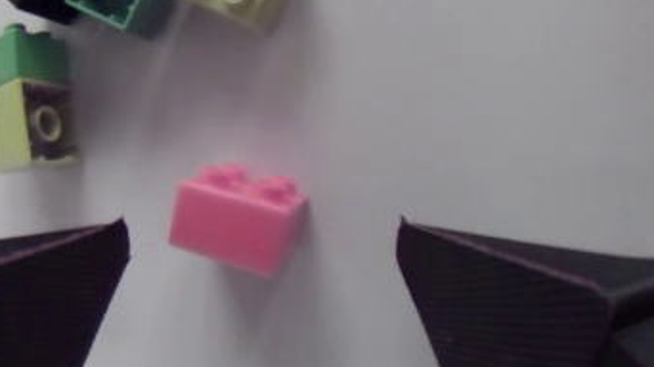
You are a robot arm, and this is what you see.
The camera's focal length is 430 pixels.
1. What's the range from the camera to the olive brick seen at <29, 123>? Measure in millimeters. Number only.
122
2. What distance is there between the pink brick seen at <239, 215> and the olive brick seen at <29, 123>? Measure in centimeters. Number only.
8.4
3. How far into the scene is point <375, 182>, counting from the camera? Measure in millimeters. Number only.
138
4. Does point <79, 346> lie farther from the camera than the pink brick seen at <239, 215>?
No.
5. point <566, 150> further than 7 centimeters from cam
Yes.
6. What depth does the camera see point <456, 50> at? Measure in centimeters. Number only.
13.1
